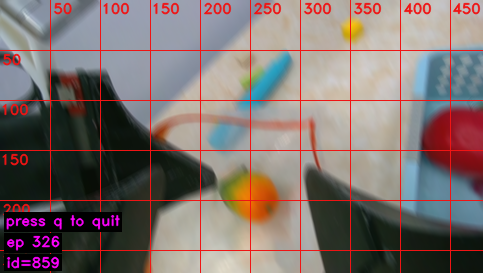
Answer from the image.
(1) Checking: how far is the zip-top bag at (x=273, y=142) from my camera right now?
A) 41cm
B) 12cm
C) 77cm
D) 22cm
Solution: A)
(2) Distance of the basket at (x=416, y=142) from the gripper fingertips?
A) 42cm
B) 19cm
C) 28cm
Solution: B)
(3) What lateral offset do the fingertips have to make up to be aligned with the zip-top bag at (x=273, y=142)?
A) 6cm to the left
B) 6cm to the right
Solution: B)
